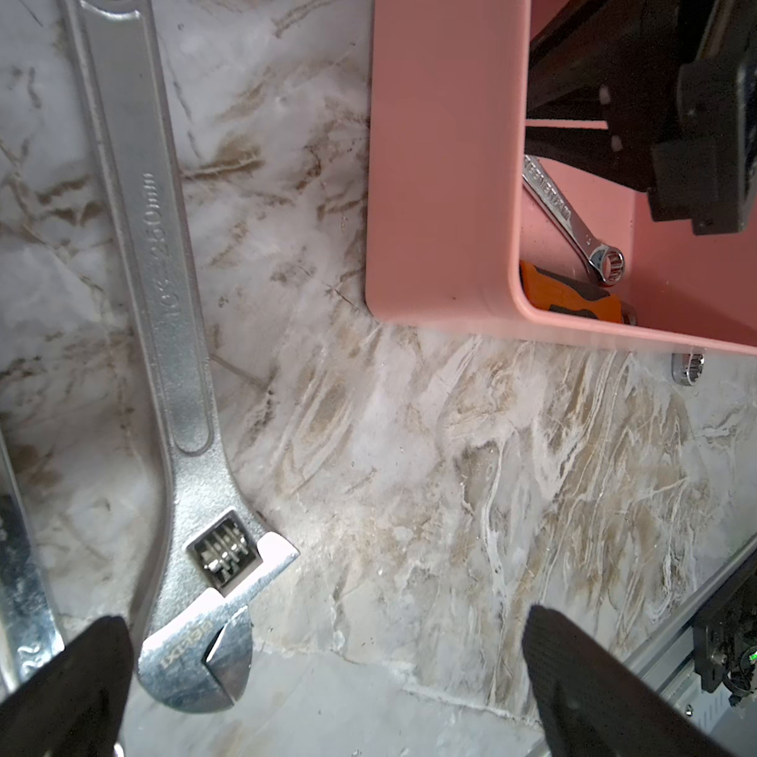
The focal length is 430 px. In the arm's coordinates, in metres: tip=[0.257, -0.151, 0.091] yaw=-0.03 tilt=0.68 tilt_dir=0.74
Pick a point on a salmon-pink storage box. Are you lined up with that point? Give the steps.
Salmon-pink storage box: pixel (716, 293)
Spot straight below the gripper: (236, 539)
Offset right in the picture ≈ 0.272 m
Offset up in the picture ≈ 0.100 m
Picture right, in the arm's axes = (cos(yaw), sin(yaw)) = (cos(-0.03), sin(-0.03)) = (1.000, -0.030)
Picture up, in the arm's axes = (-sin(yaw), cos(yaw)) = (0.030, 1.000)
Move = offset right · picture right + offset up · picture up = 0.272 · (1.000, -0.030) + 0.100 · (0.030, 1.000) = (0.275, 0.092) m
Target = tip + move = (0.257, -0.151) + (0.275, 0.092) = (0.532, -0.059) m
Distance to move = √(0.275² + 0.092²) = 0.290 m
Lined up (within 0.02 m)? 0.290 ≥ 0.02, so no
